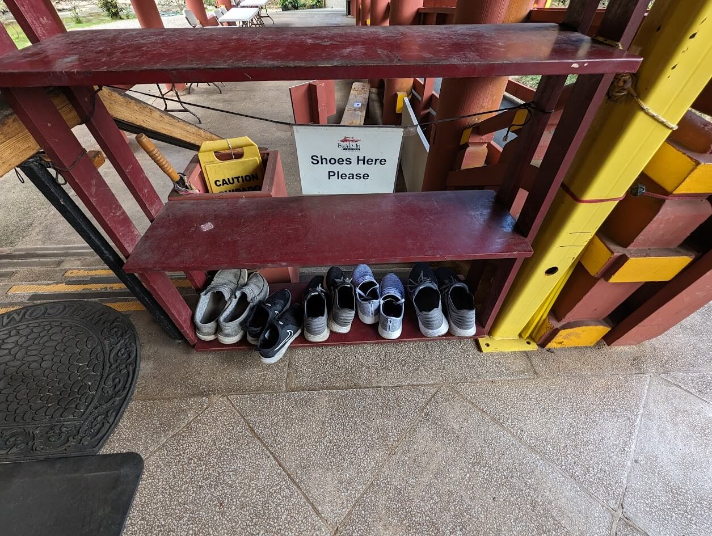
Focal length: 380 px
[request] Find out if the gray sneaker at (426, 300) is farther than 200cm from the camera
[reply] no
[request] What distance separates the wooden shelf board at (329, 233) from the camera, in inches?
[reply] Roughly 42.3in.
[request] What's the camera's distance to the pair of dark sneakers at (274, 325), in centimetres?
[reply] Estimated at 122.7cm.
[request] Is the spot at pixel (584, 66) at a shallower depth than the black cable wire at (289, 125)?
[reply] yes
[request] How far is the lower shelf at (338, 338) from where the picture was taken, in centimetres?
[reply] The depth is 130.4cm.
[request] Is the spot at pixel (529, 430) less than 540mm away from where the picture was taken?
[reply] no
